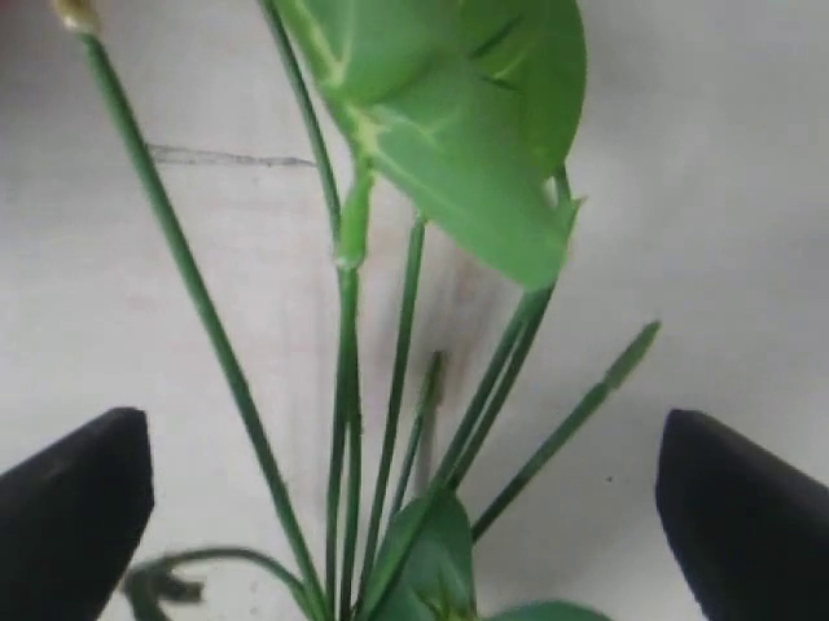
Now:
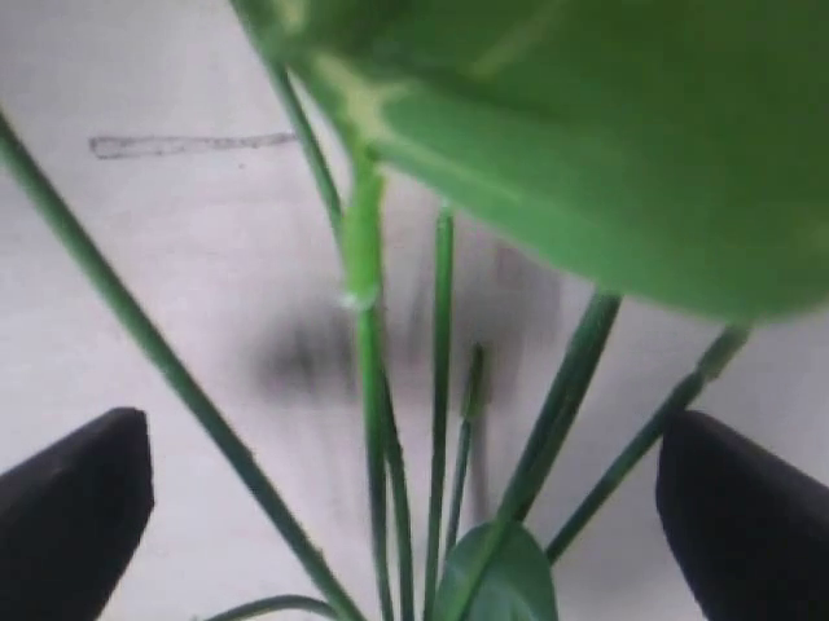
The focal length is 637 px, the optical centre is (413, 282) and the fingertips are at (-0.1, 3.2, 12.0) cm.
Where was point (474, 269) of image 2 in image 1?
[438, 291]
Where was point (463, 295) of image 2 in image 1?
[426, 310]
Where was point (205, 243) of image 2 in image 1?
[218, 239]
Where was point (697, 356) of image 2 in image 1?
[607, 366]
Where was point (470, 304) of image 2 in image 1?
[432, 321]
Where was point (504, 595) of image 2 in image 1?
[433, 550]
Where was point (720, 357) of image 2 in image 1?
[623, 370]
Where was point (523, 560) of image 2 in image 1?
[452, 520]
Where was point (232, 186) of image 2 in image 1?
[245, 195]
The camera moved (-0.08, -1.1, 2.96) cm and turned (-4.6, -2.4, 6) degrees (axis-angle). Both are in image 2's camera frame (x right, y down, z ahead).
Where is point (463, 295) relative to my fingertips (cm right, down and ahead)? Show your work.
Match in image 1: (426, 310)
Lens distortion: small
With the camera's turn undone = (426, 310) rotated by (4.6, 2.4, -6) degrees = (453, 256)
Parallax in y = 256 - 295 = -39 px
Pixels from centre = 256 - 282 = -26 px
Depth = (focal length * move down - pixels from centre * move ahead) / parallax = (637 * (-1.1) - (-26) * 2.96) / (-39) = (-700.7 - (-76.96)) / (-39) = -623.74 / (-39) = 16.0 cm
Right of the camera = (x - centre x) * depth / focal length = (463 - 413) * 16.0 / 637 = 1.3 cm
Down from the camera = (y - centre y) * depth / focal length = (295 - 282) * 16.0 / 637 = 0.3 cm
From the fingertips = (right, down, depth) - fingertips = (1.3, 0.3, 16.0) - (-0.1, 3.2, 12.0) = (1.4, -2.9, 4.0) cm
Would the fingertips close on that exact spot? no
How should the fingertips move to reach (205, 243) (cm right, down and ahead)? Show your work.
Match in image 1: (218, 239)
Lens distortion: small
With the camera's turn undone = (218, 239) rotated by (4.6, 2.4, -6) degrees = (239, 207)
Parallax in y = 207 - 243 = -36 px
Pixels from centre = 207 - 282 = -75 px
Depth = (focal length * move down - pixels from centre * move ahead) / parallax = (637 * (-1.1) - (-75) * 2.96) / (-36) = (-700.7 - (-222)) / (-36) = -478.7 / (-36) = 13.3 cm
Right of the camera = (x - centre x) * depth / focal length = (205 - 413) * 13.3 / 637 = -4.3 cm
Down from the camera = (y - centre y) * depth / focal length = (243 - 282) * 13.3 / 637 = -0.8 cm
From the fingertips = (right, down, depth) - fingertips = (-4.3, -0.8, 13.3) - (-0.1, 3.2, 12.0) = (-4.2, -4.0, 1.3) cm
Would the fingertips close on that exact spot? no
